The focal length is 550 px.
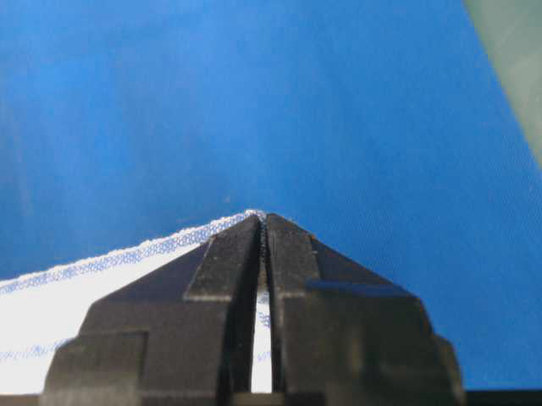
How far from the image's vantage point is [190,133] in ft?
0.97

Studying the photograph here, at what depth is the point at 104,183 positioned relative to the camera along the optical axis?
28.5 centimetres

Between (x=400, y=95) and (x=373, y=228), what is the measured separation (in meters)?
0.08

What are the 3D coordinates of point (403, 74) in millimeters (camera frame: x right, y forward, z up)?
(77, 310, 77)

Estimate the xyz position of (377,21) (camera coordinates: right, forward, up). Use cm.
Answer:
(6.4, 32.1, 11.1)

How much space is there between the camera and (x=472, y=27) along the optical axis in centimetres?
32.2

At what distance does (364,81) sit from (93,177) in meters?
0.16

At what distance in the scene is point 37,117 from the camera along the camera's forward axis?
297 mm

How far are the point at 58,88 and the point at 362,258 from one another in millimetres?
188

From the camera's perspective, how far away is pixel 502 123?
0.30m

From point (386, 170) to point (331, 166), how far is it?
29 mm

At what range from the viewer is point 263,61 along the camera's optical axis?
310mm

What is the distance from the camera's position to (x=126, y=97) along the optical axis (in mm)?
301

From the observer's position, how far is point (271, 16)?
31.9 cm

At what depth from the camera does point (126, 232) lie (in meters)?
0.28

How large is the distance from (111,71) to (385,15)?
0.16 m

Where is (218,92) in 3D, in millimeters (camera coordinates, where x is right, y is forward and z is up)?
(-27, 303, 65)

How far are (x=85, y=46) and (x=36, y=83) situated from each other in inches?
1.34
